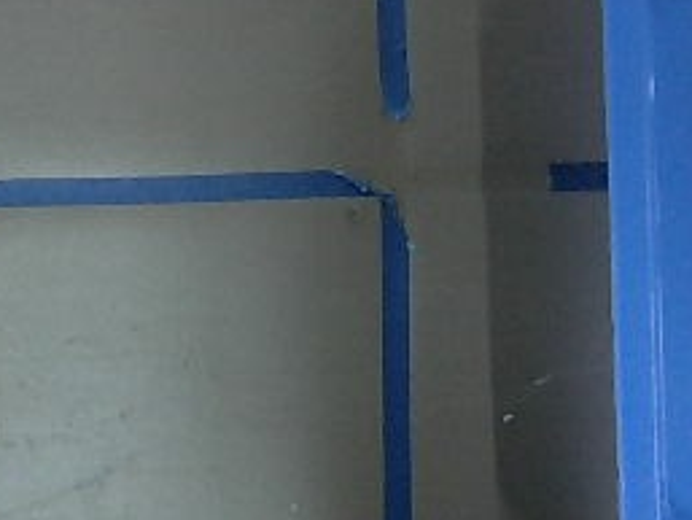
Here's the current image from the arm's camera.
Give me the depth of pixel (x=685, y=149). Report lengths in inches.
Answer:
18 inches
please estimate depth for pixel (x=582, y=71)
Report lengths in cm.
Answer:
46 centimetres
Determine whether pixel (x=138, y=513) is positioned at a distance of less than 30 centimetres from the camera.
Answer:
nope
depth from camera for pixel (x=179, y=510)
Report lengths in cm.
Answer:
47 centimetres
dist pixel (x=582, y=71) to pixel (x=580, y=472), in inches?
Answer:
6 inches
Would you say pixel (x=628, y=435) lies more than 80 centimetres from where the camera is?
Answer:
nope
